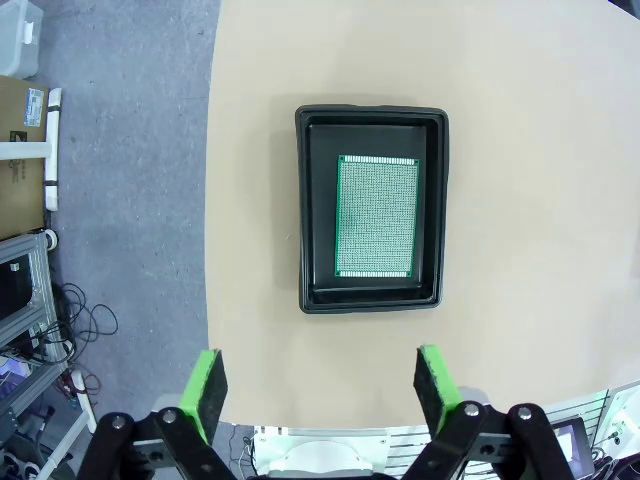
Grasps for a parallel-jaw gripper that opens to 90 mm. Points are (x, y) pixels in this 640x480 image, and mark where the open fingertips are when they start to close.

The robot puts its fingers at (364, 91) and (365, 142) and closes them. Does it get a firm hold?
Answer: Yes

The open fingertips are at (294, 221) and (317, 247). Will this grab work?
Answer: No

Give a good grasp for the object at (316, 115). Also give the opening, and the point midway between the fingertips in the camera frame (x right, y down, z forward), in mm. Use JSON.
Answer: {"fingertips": [[406, 206], [455, 206]], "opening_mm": 51, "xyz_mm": [109, -37, 342]}

